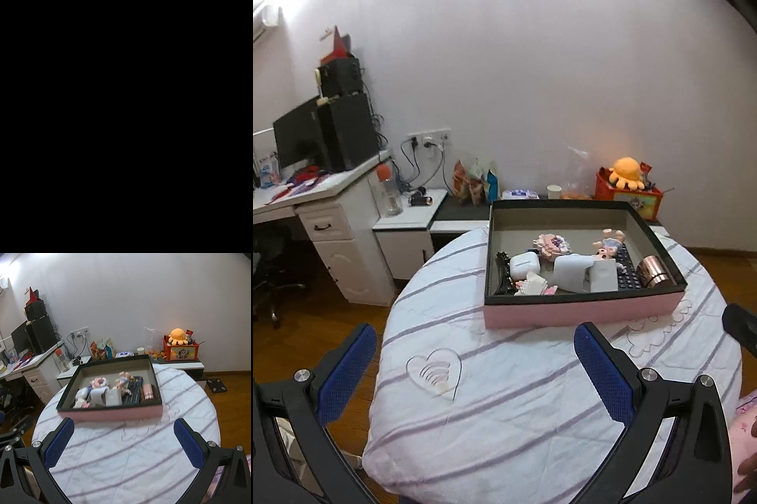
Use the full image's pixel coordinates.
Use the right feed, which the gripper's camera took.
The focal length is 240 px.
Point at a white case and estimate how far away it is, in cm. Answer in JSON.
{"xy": [524, 264], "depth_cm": 32.5}
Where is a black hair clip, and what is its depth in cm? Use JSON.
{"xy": [502, 271], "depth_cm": 35.3}
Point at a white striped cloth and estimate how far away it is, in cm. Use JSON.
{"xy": [518, 388], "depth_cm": 22.5}
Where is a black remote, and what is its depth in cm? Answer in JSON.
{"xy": [628, 271], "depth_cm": 31.0}
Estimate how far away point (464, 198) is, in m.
1.25
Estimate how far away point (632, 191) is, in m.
0.92
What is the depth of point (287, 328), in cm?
117.9
